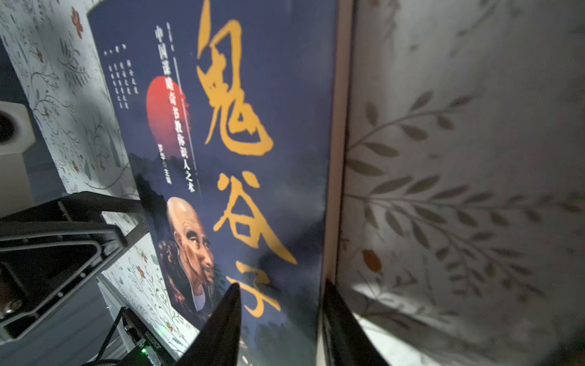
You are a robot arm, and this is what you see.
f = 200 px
<question>Report the point-to-point distance between pixel (173, 202) and pixel (66, 25). I need it in millimeters. Answer in a sentence.</question>
<answer>Pixel (173, 202) and pixel (66, 25) sit about 162 millimeters from each other.</answer>
<question>What's the as-the-crow-flies distance from pixel (97, 102) to pixel (335, 192), in millimeters? Answer in a sentence.</question>
<answer>The direct distance between pixel (97, 102) and pixel (335, 192) works out to 212 millimeters.</answer>
<question>What's the camera depth reading for pixel (357, 346), in millimeters? Answer in a sentence.</question>
<answer>The distance from the camera to pixel (357, 346) is 60 millimeters.</answer>
<question>What's the distance from my viewpoint to pixel (226, 328), in millimeters? Answer in a sentence.</question>
<answer>The camera sees pixel (226, 328) at a depth of 71 millimeters.</answer>
<question>From the camera, how far is pixel (173, 202), in millimeters? Answer in a sentence.</question>
<answer>Looking through the camera, pixel (173, 202) is about 125 millimeters away.</answer>
<question>Pixel (335, 192) vs pixel (66, 25): is the first one nearer the camera?</question>
<answer>Yes</answer>
<question>Need the closer of pixel (97, 102) and pixel (233, 341) to the camera. Answer in a sentence.</question>
<answer>Comparing pixel (97, 102) and pixel (233, 341), the smaller distance from the camera belongs to pixel (233, 341).</answer>
<question>distance pixel (357, 346) and pixel (226, 328)
I need it in millimeters. Answer in a sentence.</question>
<answer>Pixel (226, 328) lies at a distance from pixel (357, 346) of about 43 millimeters.</answer>
